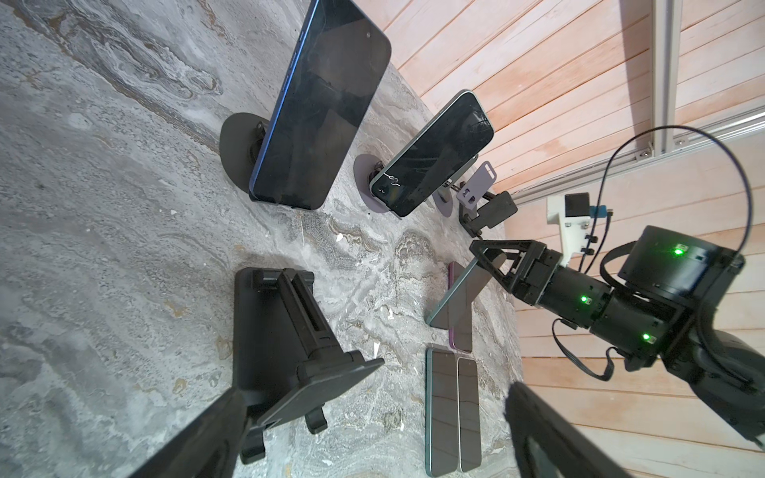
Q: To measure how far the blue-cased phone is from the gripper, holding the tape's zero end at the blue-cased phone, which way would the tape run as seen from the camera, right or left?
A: right
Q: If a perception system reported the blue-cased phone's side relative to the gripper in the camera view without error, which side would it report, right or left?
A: left
